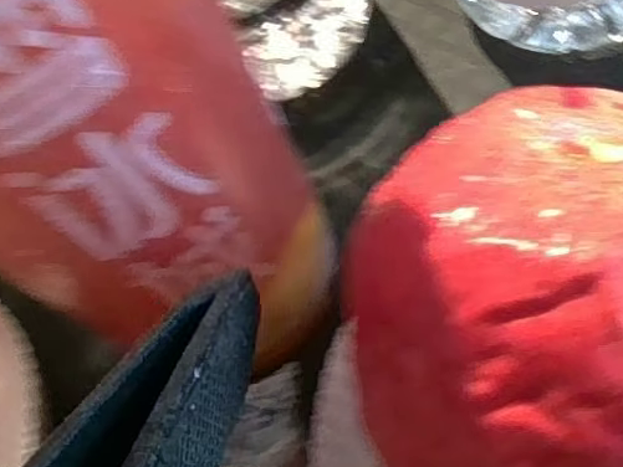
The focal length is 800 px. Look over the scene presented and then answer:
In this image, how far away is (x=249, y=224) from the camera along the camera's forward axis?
0.574ft

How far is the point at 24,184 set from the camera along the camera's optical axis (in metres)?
0.14

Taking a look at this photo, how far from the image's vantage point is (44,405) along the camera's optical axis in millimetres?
226

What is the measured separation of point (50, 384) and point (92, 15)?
5.08 inches

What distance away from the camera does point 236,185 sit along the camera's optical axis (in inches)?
6.59

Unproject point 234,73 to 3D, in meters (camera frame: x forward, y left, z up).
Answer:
(0.160, 0.013, 0.029)

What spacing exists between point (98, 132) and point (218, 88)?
0.03m

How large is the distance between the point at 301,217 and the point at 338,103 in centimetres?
6.9

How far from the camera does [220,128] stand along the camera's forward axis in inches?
6.27

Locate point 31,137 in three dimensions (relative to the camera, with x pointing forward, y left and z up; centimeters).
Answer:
(13.7, 4.1, 1.4)

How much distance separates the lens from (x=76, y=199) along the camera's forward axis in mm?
149

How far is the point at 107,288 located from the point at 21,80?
0.06 metres

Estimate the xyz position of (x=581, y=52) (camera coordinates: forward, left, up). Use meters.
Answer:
(0.229, -0.078, 0.053)

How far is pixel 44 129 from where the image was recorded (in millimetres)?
136

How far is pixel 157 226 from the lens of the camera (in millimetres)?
161

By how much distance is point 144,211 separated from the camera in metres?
0.16
